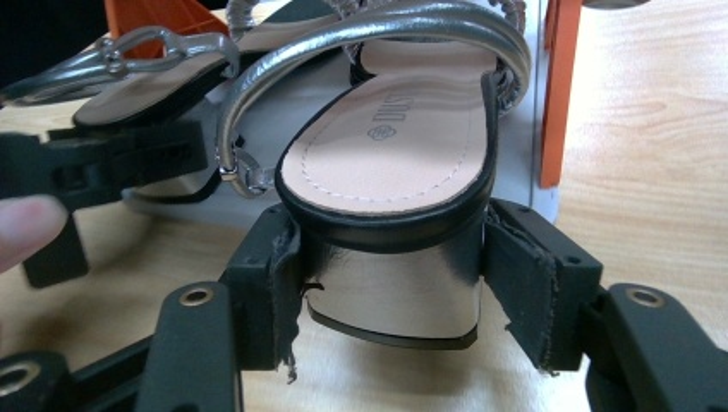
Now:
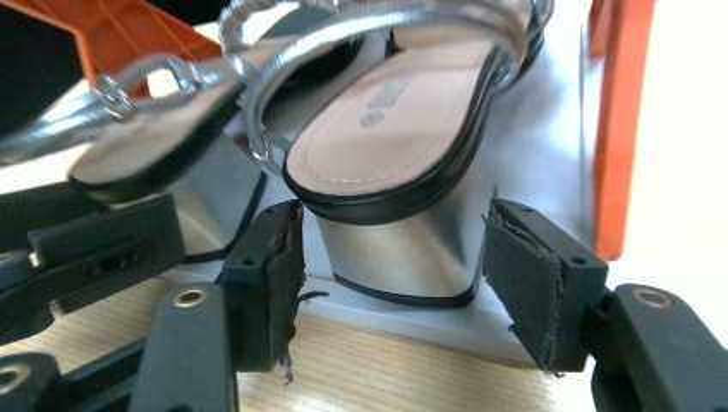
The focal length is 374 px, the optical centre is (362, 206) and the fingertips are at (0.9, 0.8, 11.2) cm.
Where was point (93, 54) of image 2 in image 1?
[118, 15]
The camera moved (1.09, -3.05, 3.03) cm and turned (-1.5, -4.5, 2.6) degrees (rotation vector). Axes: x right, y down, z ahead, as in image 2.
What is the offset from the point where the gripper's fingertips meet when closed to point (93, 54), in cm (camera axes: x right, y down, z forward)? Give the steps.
Same point in image 1: (118, 15)
Lens distortion: small
Without the rotation = (118, 15) rotated by (1.5, 4.5, -2.6) degrees = (147, 22)
Disparity in x = 147 - 93 = 54 px
Pixels from centre = 147 - 362 = -215 px
Depth = (focal length * move right - pixels from centre * move ahead) / disparity = (374 * 1.09 - (-215) * 3.03) / 54 = (407.66 - (-651.45)) / 54 = 1059.11 / 54 = 19.6 cm
Right of the camera: about -14.3 cm
Down from the camera: about -8.1 cm
Offset = (right, down, depth) - fingertips = (-14.3, -8.1, 19.6) - (0.9, 0.8, 11.2) = (-15.2, -8.9, 8.4) cm
Would the fingertips close on that exact spot? no
